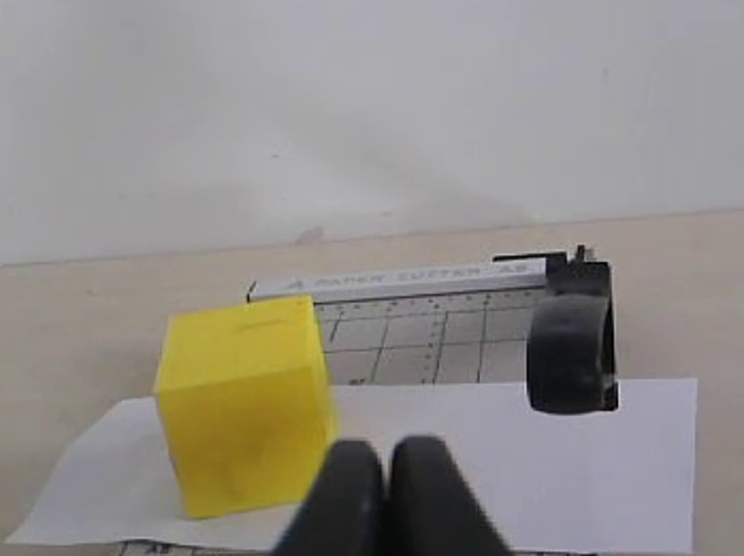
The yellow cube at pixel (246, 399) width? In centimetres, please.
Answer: Approximately 6.3cm
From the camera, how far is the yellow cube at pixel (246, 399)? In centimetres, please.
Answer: Approximately 39.2cm
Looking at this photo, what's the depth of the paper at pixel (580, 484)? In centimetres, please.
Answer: Approximately 39.1cm
